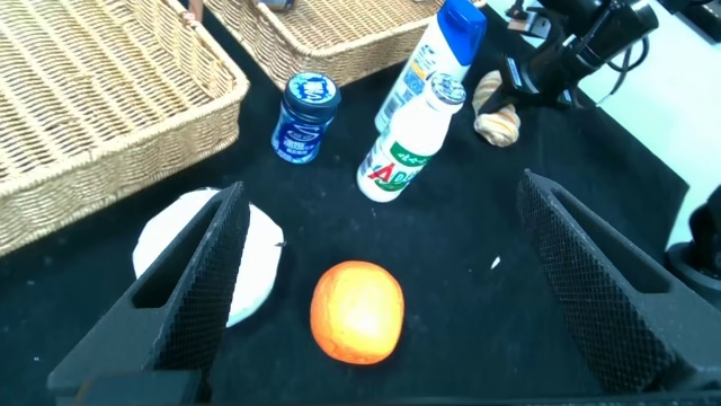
the blue can at [311, 95] width: 0.04 metres
true width of the orange at [356, 305]: 0.07 metres
distance camera to the blue can at [311, 95]: 0.32 metres
the orange at [356, 305] distance from viewpoint: 0.25 metres
